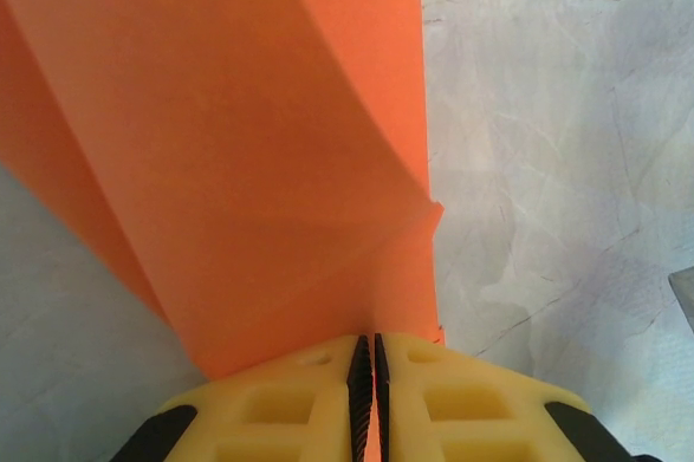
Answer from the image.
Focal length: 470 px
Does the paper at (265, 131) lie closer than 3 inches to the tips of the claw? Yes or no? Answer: Yes
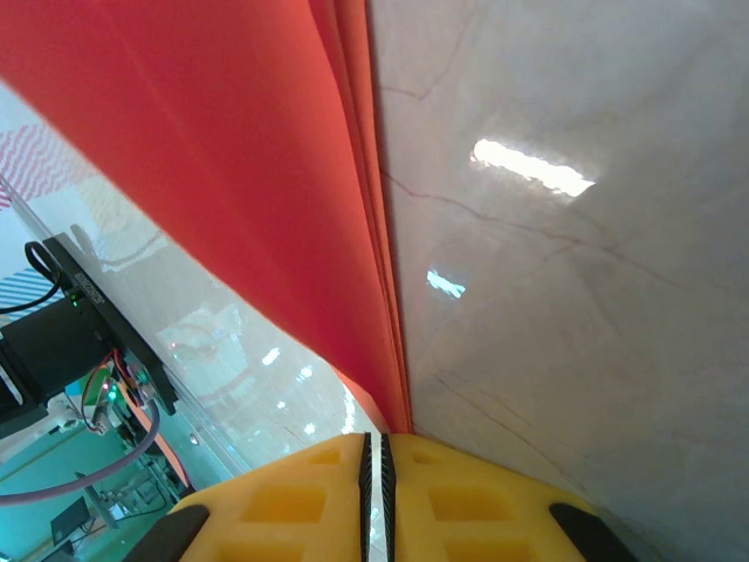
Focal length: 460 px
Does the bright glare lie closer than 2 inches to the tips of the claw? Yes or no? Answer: No
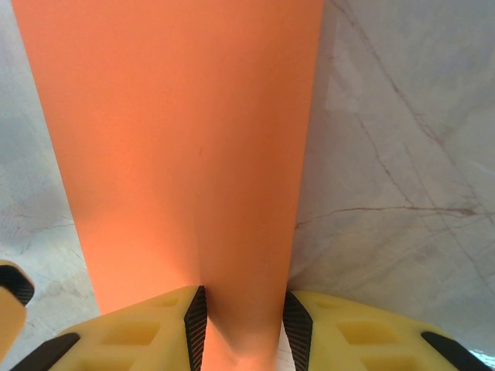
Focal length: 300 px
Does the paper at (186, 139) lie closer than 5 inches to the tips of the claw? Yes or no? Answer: Yes
